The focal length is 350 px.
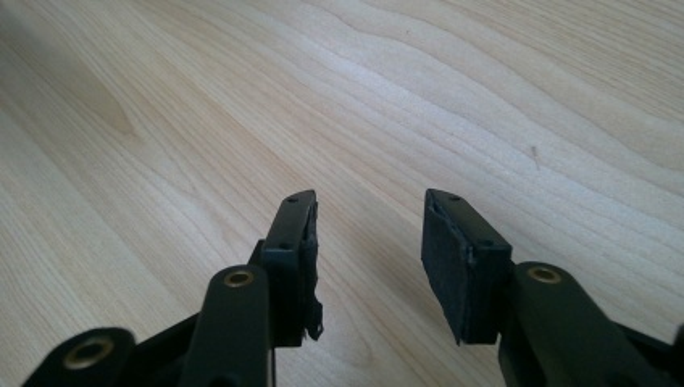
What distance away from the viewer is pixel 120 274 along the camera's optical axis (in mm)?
157

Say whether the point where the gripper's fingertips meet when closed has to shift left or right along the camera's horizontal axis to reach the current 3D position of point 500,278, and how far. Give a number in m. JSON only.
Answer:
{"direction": "right", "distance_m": 0.023}

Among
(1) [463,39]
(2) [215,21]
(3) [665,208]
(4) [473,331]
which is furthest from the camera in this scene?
(2) [215,21]

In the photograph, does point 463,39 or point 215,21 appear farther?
point 215,21

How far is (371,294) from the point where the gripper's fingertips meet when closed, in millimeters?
40

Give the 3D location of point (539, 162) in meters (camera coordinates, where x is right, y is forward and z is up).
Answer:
(0.077, 0.135, 0.012)

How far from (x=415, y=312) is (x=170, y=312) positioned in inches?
4.02

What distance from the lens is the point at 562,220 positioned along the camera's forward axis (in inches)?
5.08

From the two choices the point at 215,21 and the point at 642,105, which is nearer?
the point at 642,105

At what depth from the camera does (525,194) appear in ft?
0.438

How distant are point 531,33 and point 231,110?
0.137 m

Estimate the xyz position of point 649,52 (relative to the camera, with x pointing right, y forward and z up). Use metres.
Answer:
(0.121, 0.137, 0.055)

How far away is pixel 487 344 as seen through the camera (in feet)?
0.247

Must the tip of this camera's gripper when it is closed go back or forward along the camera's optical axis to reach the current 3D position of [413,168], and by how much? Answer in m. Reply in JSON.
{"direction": "forward", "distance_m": 0.031}

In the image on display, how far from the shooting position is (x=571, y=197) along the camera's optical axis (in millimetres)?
130

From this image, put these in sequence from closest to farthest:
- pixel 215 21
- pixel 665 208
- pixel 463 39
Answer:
pixel 665 208
pixel 463 39
pixel 215 21

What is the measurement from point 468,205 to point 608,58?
107 mm

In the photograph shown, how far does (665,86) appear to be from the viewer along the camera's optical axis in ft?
0.436

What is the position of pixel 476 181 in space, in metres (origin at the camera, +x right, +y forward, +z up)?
(0.053, 0.138, 0.005)

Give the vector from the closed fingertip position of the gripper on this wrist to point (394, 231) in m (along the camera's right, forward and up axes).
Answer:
(0.012, 0.027, -0.009)

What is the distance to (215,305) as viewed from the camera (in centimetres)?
6.1

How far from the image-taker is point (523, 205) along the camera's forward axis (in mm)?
133

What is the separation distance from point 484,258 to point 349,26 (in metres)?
0.135

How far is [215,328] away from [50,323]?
15.6 cm

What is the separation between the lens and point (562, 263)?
126mm

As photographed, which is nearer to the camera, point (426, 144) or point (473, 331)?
point (473, 331)

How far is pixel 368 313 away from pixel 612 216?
9.6cm
